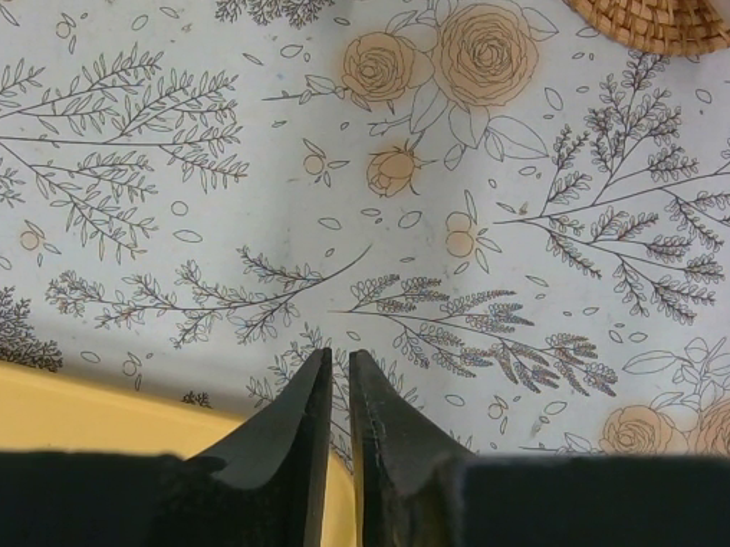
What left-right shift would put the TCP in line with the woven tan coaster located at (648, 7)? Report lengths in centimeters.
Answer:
right 11.2 cm
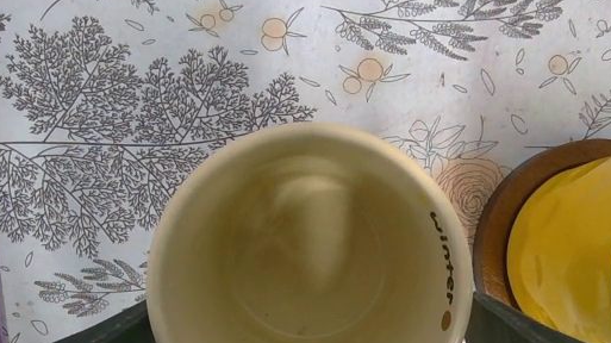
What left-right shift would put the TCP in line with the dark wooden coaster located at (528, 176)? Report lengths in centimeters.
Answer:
right 9.1 cm
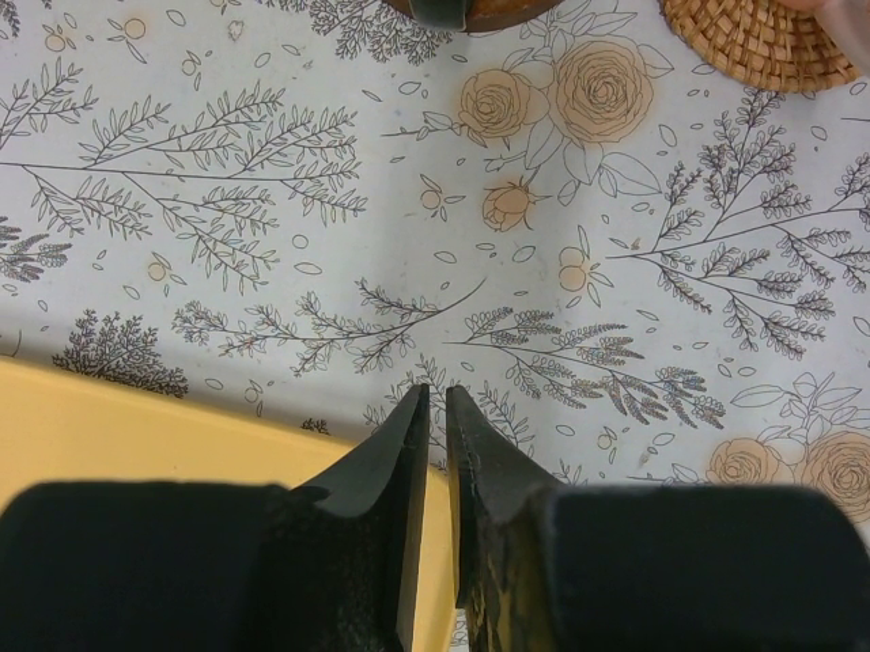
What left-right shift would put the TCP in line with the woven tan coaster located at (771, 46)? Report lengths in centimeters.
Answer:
right 12.2 cm
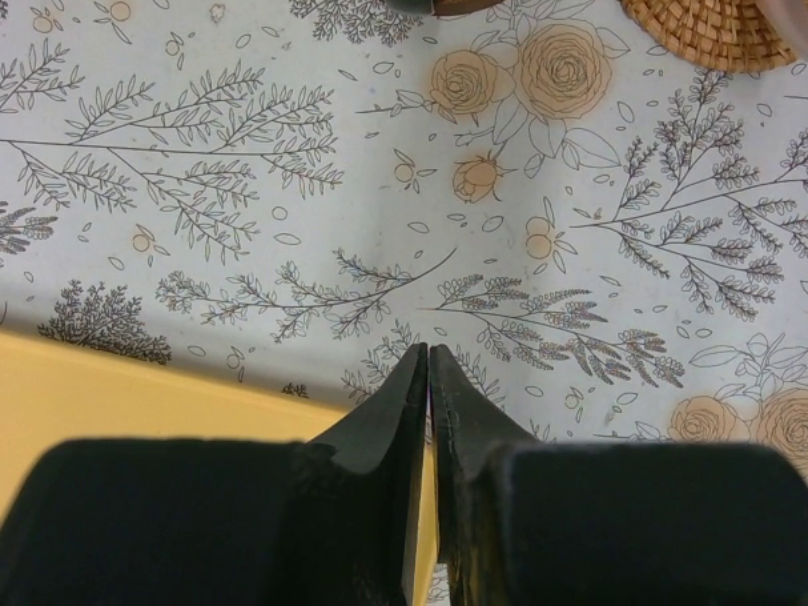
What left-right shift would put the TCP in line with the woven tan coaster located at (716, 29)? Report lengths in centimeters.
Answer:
right 11.4 cm
